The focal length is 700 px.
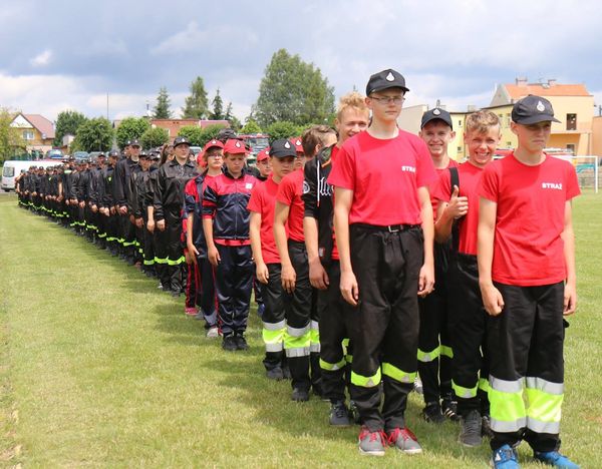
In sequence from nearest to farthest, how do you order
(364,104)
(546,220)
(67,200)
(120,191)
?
(546,220)
(364,104)
(120,191)
(67,200)

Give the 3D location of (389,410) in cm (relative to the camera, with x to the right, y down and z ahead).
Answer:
(59, 118, 472)

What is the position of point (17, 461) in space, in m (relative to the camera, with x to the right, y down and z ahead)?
(-1.87, 1.50, 4.64)

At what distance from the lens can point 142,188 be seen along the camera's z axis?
12.6 m

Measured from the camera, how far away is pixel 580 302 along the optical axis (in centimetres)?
965

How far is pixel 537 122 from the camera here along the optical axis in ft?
13.4

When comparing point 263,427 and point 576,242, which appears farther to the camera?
point 576,242

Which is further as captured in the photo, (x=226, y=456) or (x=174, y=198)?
(x=174, y=198)

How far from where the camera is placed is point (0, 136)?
2778 inches

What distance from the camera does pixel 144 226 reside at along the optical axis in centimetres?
1234

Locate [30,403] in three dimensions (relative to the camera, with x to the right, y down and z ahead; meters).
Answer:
(-2.22, 1.39, 5.78)

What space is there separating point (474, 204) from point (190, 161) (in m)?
6.86

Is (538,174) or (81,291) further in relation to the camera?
(81,291)

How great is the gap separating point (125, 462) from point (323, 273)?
180cm

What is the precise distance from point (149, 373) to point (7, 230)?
63.7ft

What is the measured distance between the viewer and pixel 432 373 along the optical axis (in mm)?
5266

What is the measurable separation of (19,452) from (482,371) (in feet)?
10.6

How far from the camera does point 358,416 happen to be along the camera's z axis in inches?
207

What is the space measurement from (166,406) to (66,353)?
7.38ft

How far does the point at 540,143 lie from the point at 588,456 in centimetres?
202

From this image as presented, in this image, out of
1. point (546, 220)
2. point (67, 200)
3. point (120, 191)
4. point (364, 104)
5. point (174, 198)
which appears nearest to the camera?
point (546, 220)

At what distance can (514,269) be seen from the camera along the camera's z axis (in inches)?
165

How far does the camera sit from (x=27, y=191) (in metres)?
36.6
